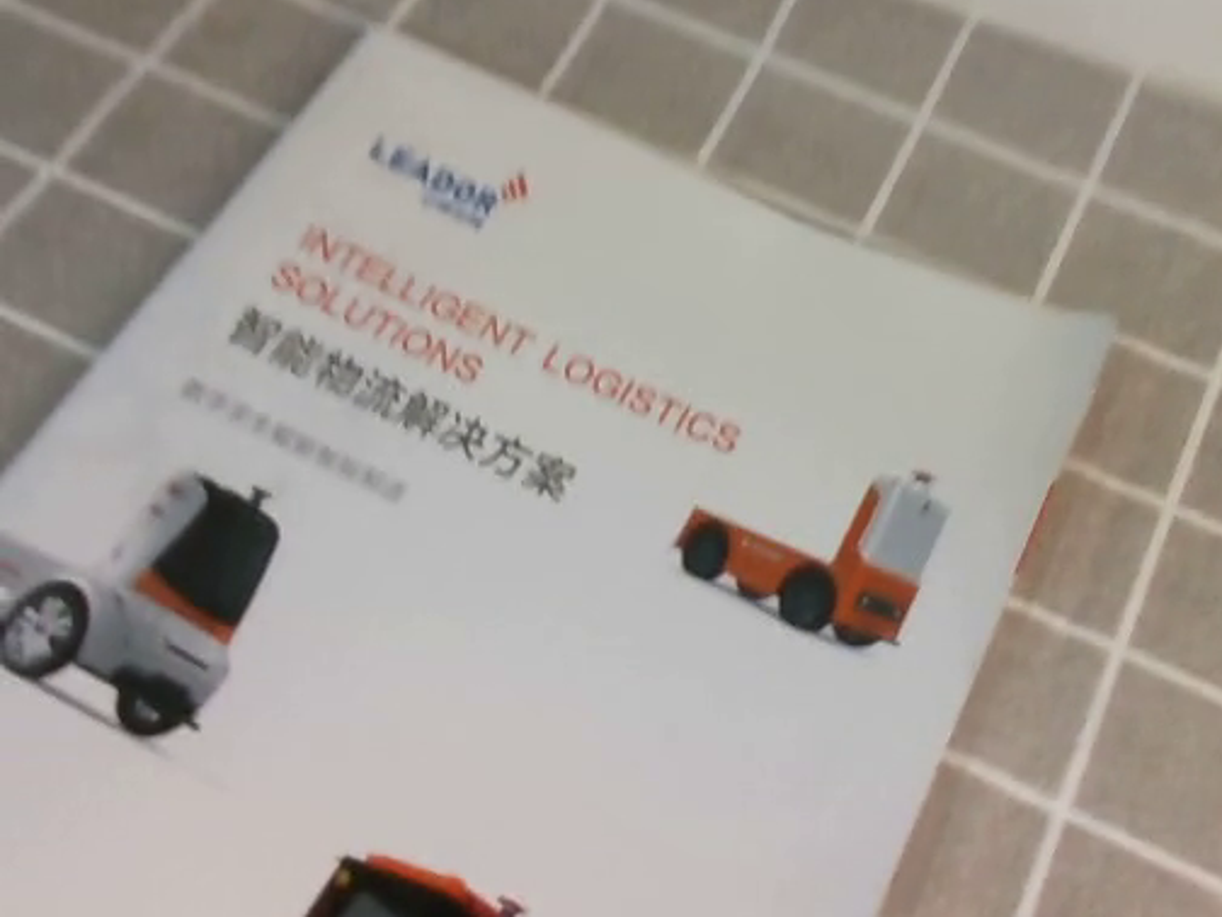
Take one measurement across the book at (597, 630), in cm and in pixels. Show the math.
Physical size ≈ 21.1 cm
Endpoints: (55, 414), (933, 765)
Size in the image = √((933 - 55)² + (765 - 414)²) = 946 px
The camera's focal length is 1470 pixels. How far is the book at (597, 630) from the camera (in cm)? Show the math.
Depth = focal length × physical size / size in the image = 1470 × 21.1 / 946 = 32.8 cm
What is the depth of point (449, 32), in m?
0.40
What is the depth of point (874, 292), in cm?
37.0
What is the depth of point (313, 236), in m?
0.36
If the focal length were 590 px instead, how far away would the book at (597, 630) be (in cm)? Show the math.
Depth = focal length × physical size / size in the image = 590 × 21.1 / 946 = 13.2 cm
